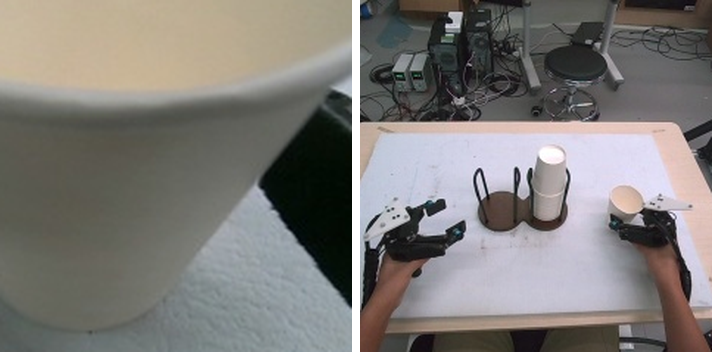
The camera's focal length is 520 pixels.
what is distance of pixel (x=313, y=275) to the camera
(in cm)
=> 13.5 cm
Check the photo: how much farther is pixel (x=282, y=268) than pixel (x=346, y=275) (cm)?
=> 5.0 cm
Please verify whether the lens is less than 30 cm from pixel (x=287, y=258).
=> yes
What's the range from the camera to pixel (x=93, y=351) (cm)?
=> 11.4 cm
Please report the distance between the lens and pixel (x=313, y=166). (in cm)
=> 8.6 cm
how far away is pixel (x=280, y=282) from the camera in this shot
(in cm)
=> 13.2 cm
